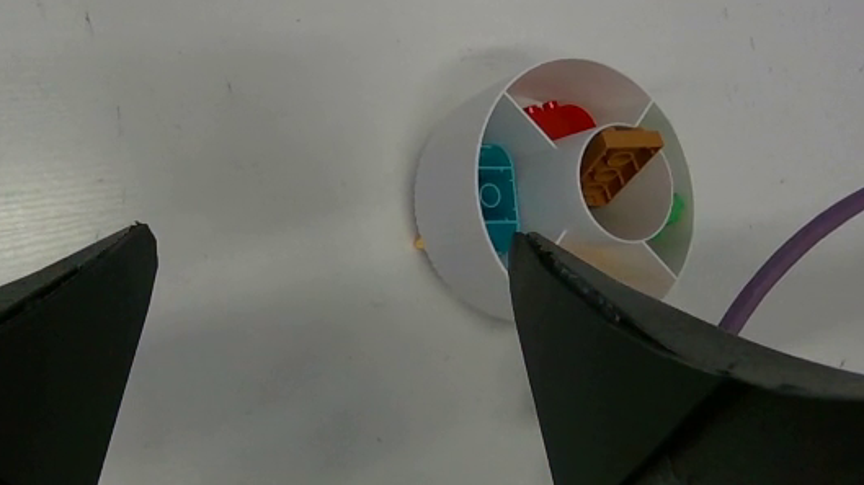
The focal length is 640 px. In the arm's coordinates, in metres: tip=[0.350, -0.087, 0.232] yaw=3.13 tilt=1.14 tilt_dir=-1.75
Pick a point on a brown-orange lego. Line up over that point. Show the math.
Brown-orange lego: at (619, 165)
Going straight down, the gripper lands at: (203, 281)
Offset right in the image ≈ 0.196 m
Offset up in the image ≈ 0.061 m
Image right, in the arm's axes = (cos(yaw), sin(yaw)) = (cos(3.13), sin(3.13)) = (-1.000, 0.012)
Image up, in the arm's axes = (-sin(yaw), cos(yaw)) = (-0.012, -1.000)
Move = offset right · image right + offset up · image up = 0.196 · (-1.000, 0.012) + 0.061 · (-0.012, -1.000) = (-0.197, -0.059) m
New position = tip + move = (0.350, -0.087) + (-0.197, -0.059) = (0.153, -0.146) m
Distance to move = √((-0.197)² + (-0.059)²) = 0.206 m
Lined up to begin with (within 0.02 m)? 0.206 ≥ 0.02, so no
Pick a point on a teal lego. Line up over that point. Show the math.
Teal lego: at (494, 195)
Going straight down, the gripper lands at: (203, 281)
Offset right in the image ≈ 0.145 m
Offset up in the image ≈ 0.049 m
Image right, in the arm's axes = (cos(yaw), sin(yaw)) = (cos(3.13), sin(3.13)) = (-1.000, 0.012)
Image up, in the arm's axes = (-sin(yaw), cos(yaw)) = (-0.012, -1.000)
Move = offset right · image right + offset up · image up = 0.145 · (-1.000, 0.012) + 0.049 · (-0.012, -1.000) = (-0.146, -0.047) m
New position = tip + move = (0.350, -0.087) + (-0.146, -0.047) = (0.204, -0.134) m
Distance to move = √((-0.146)² + (-0.047)²) = 0.153 m
Lined up to begin with (within 0.02 m)? 0.153 ≥ 0.02, so no
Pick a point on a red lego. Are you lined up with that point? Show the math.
Red lego: at (559, 118)
Going straight down, the gripper lands at: (203, 281)
Offset right in the image ≈ 0.196 m
Offset up in the image ≈ 0.100 m
Image right, in the arm's axes = (cos(yaw), sin(yaw)) = (cos(3.13), sin(3.13)) = (-1.000, 0.012)
Image up, in the arm's axes = (-sin(yaw), cos(yaw)) = (-0.012, -1.000)
Move = offset right · image right + offset up · image up = 0.196 · (-1.000, 0.012) + 0.100 · (-0.012, -1.000) = (-0.197, -0.098) m
New position = tip + move = (0.350, -0.087) + (-0.197, -0.098) = (0.153, -0.185) m
Distance to move = √((-0.197)² + (-0.098)²) = 0.220 m
Lined up (within 0.02 m)? 0.220 ≥ 0.02, so no
